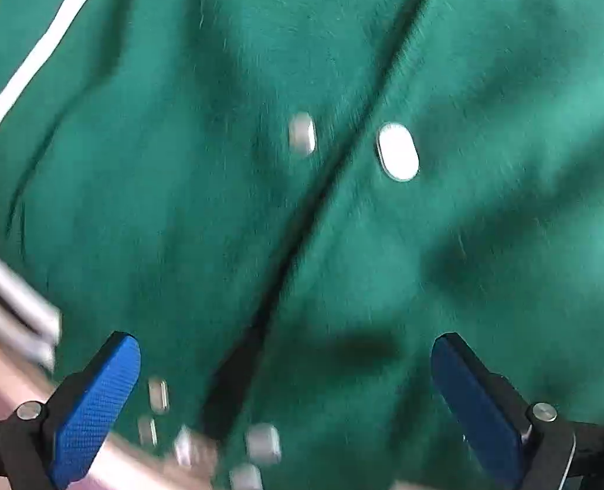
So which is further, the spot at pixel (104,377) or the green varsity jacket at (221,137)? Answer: My answer is the green varsity jacket at (221,137).
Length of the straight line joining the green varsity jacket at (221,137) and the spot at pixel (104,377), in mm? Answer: It's about 100 millimetres.
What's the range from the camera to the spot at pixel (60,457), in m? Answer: I'd estimate 0.053 metres.
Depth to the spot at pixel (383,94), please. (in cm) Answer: Estimated at 12.9 centimetres.
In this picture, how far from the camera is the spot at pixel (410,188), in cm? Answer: About 12.9 centimetres.
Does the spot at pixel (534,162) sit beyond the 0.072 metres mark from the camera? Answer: yes
